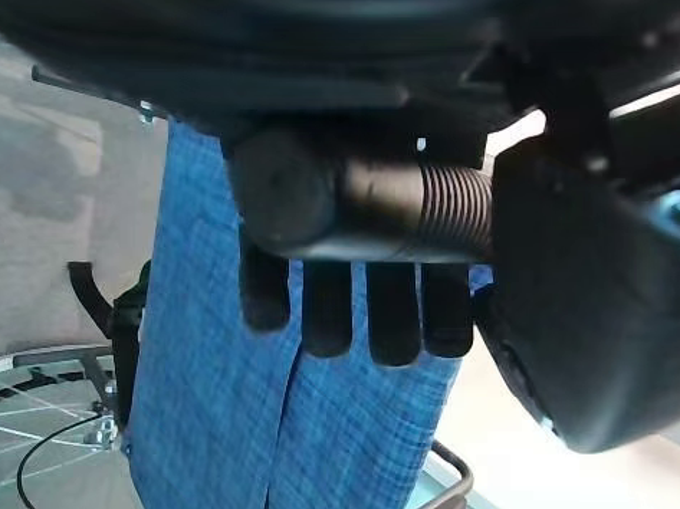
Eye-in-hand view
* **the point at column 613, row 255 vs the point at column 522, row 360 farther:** The point at column 522, row 360
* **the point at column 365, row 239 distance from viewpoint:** 8.3 centimetres
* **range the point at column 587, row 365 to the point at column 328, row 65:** 6.3 centimetres
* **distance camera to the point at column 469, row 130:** 8.3 centimetres
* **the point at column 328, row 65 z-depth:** 6.5 centimetres
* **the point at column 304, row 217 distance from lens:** 7.9 centimetres
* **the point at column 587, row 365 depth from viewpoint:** 7.0 centimetres
